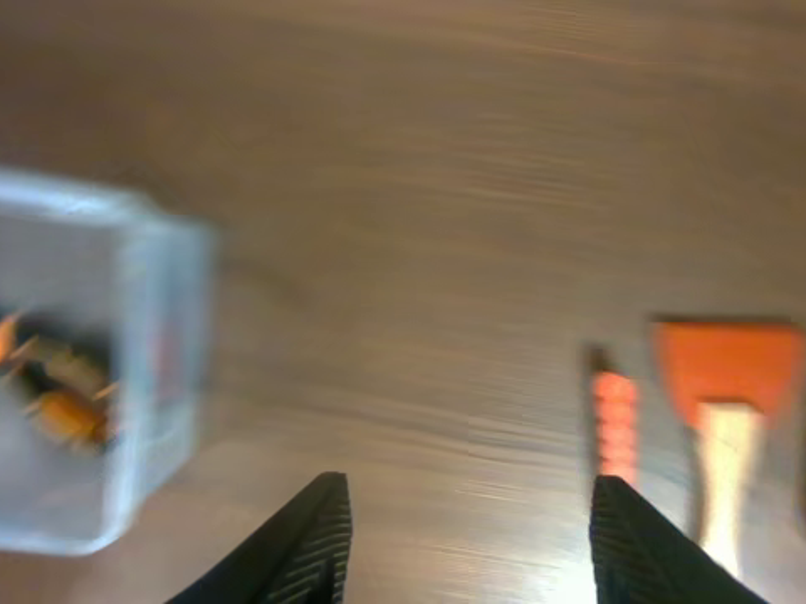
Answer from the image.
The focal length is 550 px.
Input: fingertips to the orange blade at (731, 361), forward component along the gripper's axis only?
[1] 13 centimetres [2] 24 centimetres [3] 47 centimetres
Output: 2
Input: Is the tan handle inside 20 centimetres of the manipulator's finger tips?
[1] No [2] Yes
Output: 1
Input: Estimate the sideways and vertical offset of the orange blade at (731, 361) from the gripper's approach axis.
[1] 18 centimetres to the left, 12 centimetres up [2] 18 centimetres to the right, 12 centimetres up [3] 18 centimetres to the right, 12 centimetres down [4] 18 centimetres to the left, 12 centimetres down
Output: 3
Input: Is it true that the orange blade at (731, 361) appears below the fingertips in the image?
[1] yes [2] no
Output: 2
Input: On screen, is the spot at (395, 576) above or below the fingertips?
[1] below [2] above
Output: 1
